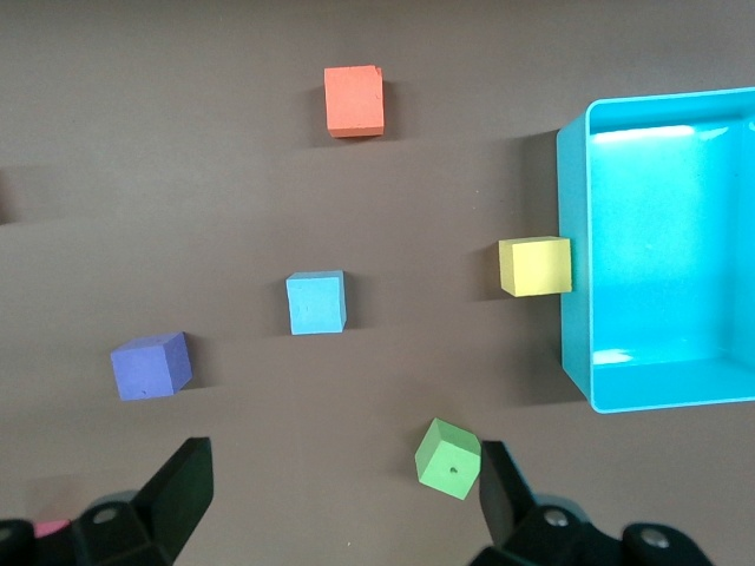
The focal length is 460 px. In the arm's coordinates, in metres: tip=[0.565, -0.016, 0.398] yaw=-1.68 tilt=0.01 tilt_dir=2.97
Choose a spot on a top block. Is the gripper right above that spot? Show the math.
Top block: at (352, 87)
Spot straight below the gripper: (368, 290)
Offset right in the picture ≈ -0.014 m
Offset up in the picture ≈ 0.222 m
Picture right, in the arm's axes = (cos(yaw), sin(yaw)) = (cos(-1.68), sin(-1.68)) = (-0.109, -0.994)
Picture up, in the arm's axes = (-sin(yaw), cos(yaw)) = (0.994, -0.109)
Move = offset right × picture right + offset up × picture up = -0.014 × (-0.109, -0.994) + 0.222 × (0.994, -0.109) = (0.222, -0.010) m
Goal = tip + move = (0.565, -0.016) + (0.222, -0.010) = (0.787, -0.026) m
Distance to move = √(0.222² + (-0.010)²) = 0.222 m
Lined up (within 0.02 m)? 0.222 ≥ 0.02, so no
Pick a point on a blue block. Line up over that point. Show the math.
Blue block: at (150, 366)
Spot straight below the gripper: (368, 290)
Offset right in the picture ≈ -0.249 m
Offset up in the picture ≈ -0.076 m
Picture right, in the arm's axes = (cos(yaw), sin(yaw)) = (cos(-1.68), sin(-1.68)) = (-0.109, -0.994)
Picture up, in the arm's axes = (-sin(yaw), cos(yaw)) = (0.994, -0.109)
Move = offset right × picture right + offset up × picture up = -0.249 × (-0.109, -0.994) + (-0.076) × (0.994, -0.109) = (-0.048, 0.256) m
Goal = tip + move = (0.565, -0.016) + (-0.048, 0.256) = (0.517, 0.240) m
Distance to move = √((-0.048)² + 0.256²) = 0.260 m
Lined up already (within 0.02 m)? 0.260 ≥ 0.02, so no
